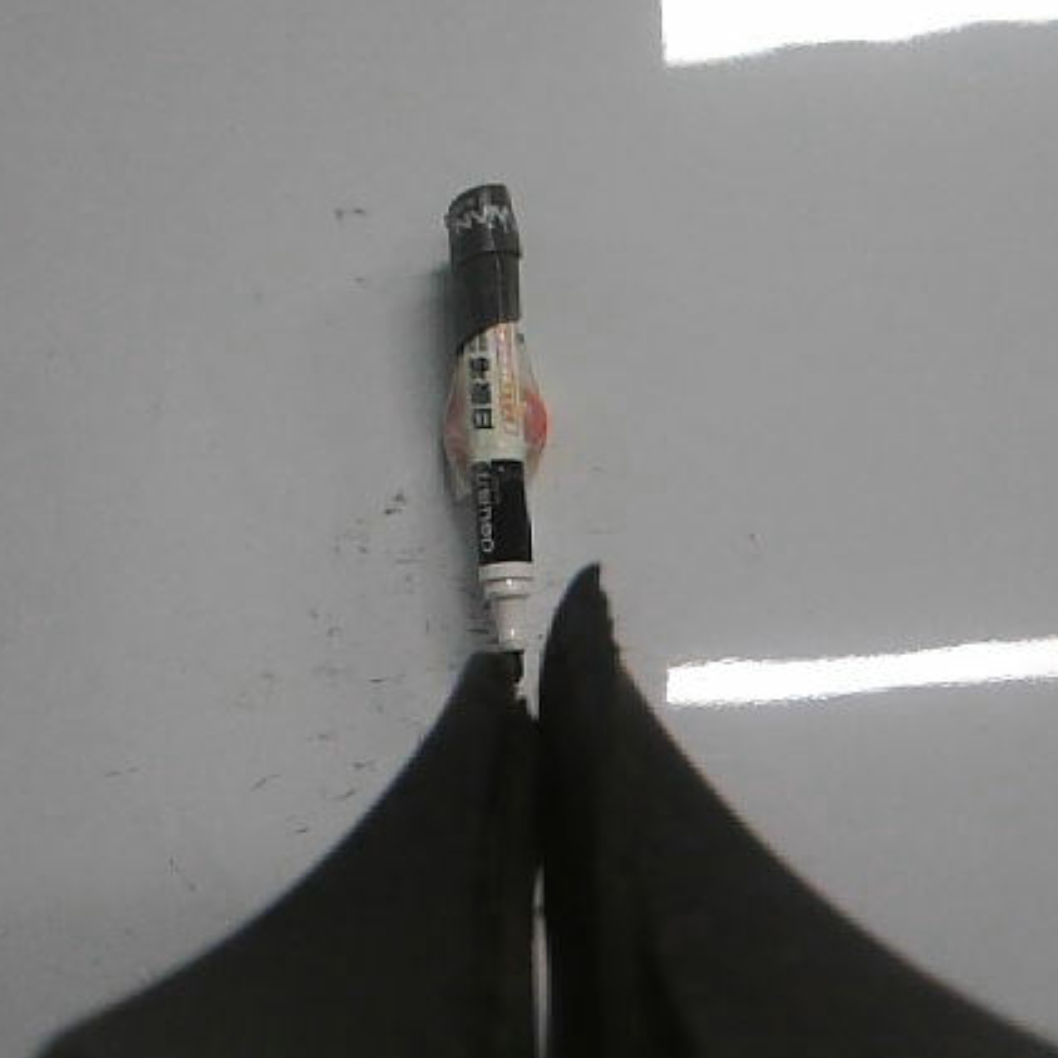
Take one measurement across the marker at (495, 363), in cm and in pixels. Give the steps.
Actual size ≈ 12.4 cm
Edge pixels: (495, 184), (495, 633)
Apparent size = 633 - 184 = 449 px
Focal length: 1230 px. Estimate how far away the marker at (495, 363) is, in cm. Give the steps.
Distance = focal length * actual size / apparent size = 1230 * 12.4 / 449 = 34.0 cm
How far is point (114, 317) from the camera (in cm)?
36.5
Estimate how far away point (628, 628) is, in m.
0.34
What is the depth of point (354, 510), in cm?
35.1
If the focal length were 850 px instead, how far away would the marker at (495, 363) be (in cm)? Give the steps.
Distance = focal length * actual size / apparent size = 850 * 12.4 / 449 = 23.5 cm
